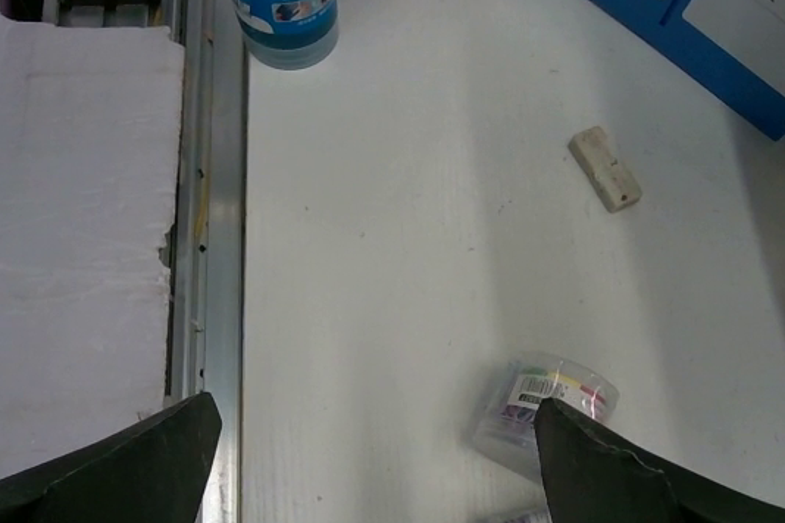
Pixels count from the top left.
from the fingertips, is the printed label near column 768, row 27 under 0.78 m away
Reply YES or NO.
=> YES
